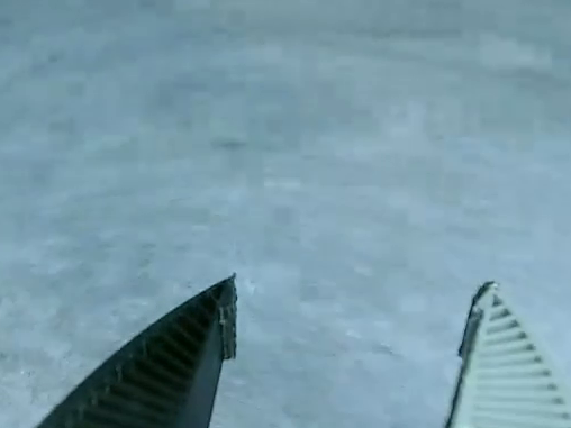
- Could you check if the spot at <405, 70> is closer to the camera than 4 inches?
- No
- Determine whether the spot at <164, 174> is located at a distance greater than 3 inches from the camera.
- Yes
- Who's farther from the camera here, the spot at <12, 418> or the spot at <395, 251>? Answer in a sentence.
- It's the spot at <12, 418>.
